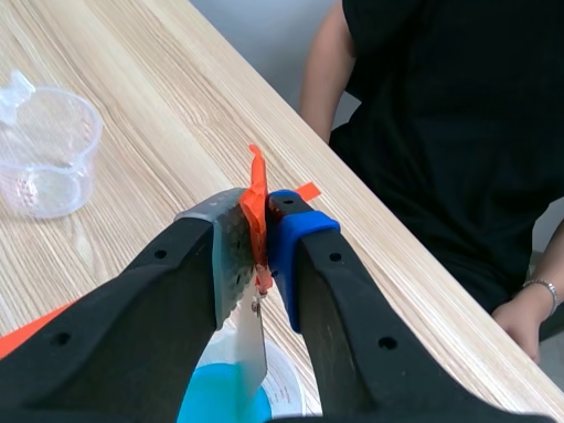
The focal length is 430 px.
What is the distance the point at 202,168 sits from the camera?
0.484m

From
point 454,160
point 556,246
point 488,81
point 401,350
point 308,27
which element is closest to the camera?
point 401,350

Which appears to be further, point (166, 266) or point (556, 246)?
point (556, 246)

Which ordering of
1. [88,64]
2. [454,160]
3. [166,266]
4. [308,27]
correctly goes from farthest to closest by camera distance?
[308,27], [454,160], [88,64], [166,266]

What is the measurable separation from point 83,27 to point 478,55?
53.0 cm

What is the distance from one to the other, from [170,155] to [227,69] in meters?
0.180

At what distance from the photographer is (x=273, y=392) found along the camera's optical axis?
0.324 meters

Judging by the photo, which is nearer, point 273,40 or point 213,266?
point 213,266

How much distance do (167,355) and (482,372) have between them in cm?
43.8

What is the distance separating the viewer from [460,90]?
0.604 m

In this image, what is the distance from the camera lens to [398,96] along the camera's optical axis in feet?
2.200

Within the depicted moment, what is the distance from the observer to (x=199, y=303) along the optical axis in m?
0.099

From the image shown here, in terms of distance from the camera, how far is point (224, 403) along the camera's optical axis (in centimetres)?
33.4

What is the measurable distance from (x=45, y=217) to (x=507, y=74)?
577 mm

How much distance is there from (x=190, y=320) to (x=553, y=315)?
51.88 inches

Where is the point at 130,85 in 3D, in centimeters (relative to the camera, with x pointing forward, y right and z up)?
(52.4, -18.2, 15.2)

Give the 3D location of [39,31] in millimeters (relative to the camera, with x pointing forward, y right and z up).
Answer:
(532, -298, 221)

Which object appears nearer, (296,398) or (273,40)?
(296,398)

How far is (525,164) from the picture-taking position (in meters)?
0.601

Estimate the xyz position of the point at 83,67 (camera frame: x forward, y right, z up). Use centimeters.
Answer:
(51.9, -23.7, 17.2)

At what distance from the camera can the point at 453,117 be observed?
621 mm

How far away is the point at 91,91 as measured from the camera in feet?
1.646

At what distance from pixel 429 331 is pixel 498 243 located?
12.27 inches
